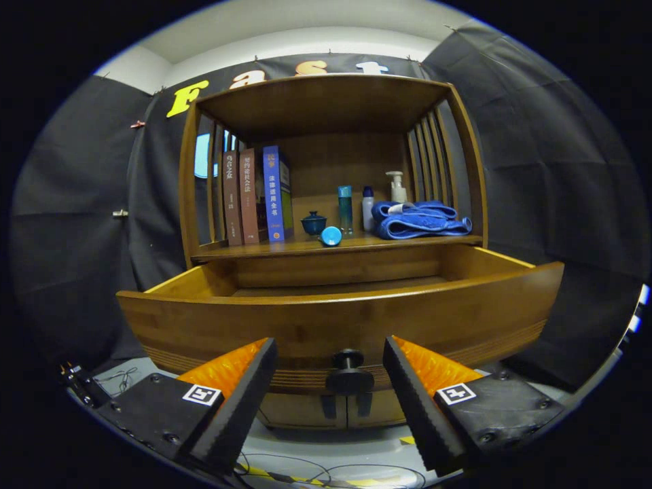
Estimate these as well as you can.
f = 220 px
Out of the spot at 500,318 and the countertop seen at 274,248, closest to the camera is the spot at 500,318.
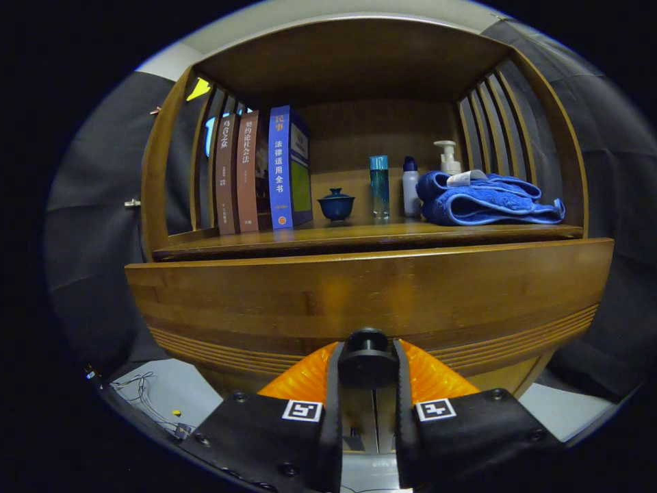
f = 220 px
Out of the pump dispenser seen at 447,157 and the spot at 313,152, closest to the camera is the pump dispenser seen at 447,157.
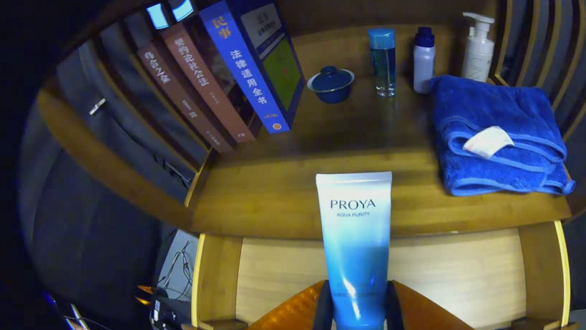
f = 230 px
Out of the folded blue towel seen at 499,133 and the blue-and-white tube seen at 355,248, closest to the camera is the blue-and-white tube.
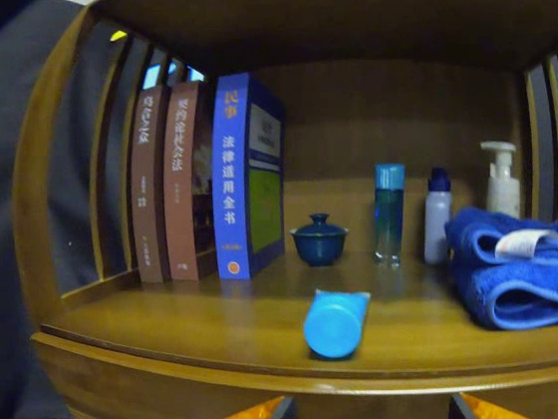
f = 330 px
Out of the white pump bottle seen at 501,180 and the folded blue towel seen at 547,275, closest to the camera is the folded blue towel.
